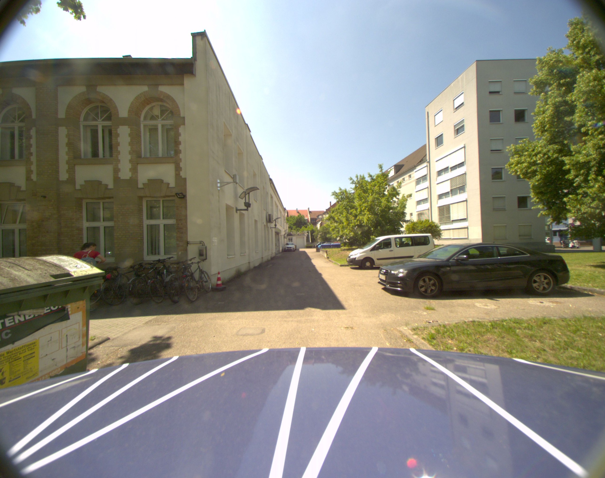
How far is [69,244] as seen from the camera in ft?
23.7

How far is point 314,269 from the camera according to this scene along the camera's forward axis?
532 inches

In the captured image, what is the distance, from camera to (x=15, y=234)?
817 cm

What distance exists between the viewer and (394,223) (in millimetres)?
18588

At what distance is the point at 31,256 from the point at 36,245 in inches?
19.4

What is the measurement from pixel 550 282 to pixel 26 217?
51.5 feet

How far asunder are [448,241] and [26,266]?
3399 centimetres

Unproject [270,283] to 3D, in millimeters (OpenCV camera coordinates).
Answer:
(-1362, 1760, 8821)

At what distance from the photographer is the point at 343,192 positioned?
22.3 metres

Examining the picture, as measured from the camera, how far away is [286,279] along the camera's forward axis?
9746mm

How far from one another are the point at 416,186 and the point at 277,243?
23.2 metres

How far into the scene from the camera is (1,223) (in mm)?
7566

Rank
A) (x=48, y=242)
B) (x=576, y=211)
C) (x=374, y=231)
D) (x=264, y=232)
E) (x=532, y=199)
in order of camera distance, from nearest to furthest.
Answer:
(x=48, y=242) < (x=576, y=211) < (x=532, y=199) < (x=264, y=232) < (x=374, y=231)

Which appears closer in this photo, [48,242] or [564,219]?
[48,242]

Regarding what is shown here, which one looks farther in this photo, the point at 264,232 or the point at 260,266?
the point at 264,232

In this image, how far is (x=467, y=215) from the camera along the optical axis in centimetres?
2393

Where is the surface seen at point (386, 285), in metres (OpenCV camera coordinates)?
(2.26, 1.21, 5.82)

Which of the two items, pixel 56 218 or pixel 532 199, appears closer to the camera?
pixel 56 218

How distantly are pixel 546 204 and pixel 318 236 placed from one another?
59.6 metres

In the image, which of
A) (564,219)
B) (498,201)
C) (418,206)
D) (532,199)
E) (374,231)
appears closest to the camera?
(564,219)

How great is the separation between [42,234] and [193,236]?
16.4ft

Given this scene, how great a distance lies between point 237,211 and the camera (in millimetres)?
10629

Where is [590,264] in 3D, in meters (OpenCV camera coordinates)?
(15.43, 1.24, 11.41)
